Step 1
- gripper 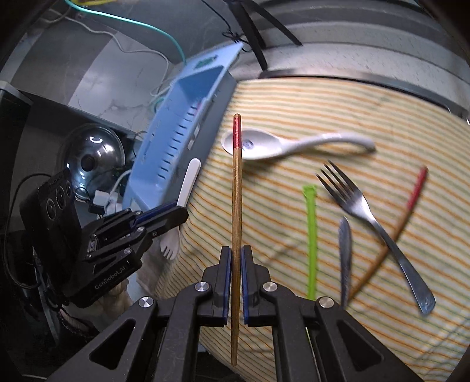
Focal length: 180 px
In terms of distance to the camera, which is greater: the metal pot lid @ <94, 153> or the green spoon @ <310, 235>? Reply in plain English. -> When the metal pot lid @ <94, 153> and the green spoon @ <310, 235> are compared by camera distance, the farther is the metal pot lid.
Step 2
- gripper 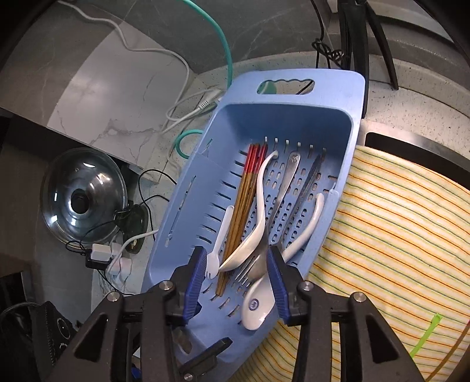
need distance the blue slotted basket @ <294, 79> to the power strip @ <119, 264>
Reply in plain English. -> In the real scene, the blue slotted basket @ <294, 79> and the power strip @ <119, 264> are separated by 21.0 inches, point to point.
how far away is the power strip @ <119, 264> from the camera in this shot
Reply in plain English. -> Seen from the camera, the power strip @ <119, 264> lies at a depth of 15.4 inches.
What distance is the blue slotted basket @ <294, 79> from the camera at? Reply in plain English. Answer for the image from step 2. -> The estimated depth of the blue slotted basket @ <294, 79> from the camera is 6.4 inches.
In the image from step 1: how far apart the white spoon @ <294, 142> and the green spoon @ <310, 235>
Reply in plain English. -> Taking depth into account, the white spoon @ <294, 142> and the green spoon @ <310, 235> are 3.8 inches apart.
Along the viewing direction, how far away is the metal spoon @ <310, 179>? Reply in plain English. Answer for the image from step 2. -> In camera coordinates, the metal spoon @ <310, 179> has a depth of 8.0 inches.
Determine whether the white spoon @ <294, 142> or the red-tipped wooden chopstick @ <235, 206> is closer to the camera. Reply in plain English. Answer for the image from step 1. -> In the depth comparison of the white spoon @ <294, 142> and the red-tipped wooden chopstick @ <235, 206>, the closer one is the red-tipped wooden chopstick.
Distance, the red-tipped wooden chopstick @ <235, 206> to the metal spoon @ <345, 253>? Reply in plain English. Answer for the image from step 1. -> The segment joining the red-tipped wooden chopstick @ <235, 206> and the metal spoon @ <345, 253> has a length of 4.2 inches.
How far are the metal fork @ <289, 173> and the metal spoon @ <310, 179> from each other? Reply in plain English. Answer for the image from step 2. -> The direct distance between the metal fork @ <289, 173> and the metal spoon @ <310, 179> works out to 1.1 inches.
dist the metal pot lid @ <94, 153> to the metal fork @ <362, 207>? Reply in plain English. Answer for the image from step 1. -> Taking depth into account, the metal pot lid @ <94, 153> and the metal fork @ <362, 207> are 30.6 inches apart.
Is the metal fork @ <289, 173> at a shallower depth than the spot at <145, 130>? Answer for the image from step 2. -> Yes.
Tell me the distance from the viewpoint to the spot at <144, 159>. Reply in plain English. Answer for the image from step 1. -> The distance from the camera to the spot at <144, 159> is 13.8 inches.
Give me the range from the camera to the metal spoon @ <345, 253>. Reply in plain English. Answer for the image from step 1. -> The z-distance from the camera to the metal spoon @ <345, 253> is 5.4 inches.
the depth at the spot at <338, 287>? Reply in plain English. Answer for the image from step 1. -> The spot at <338, 287> is at a depth of 5.2 inches.
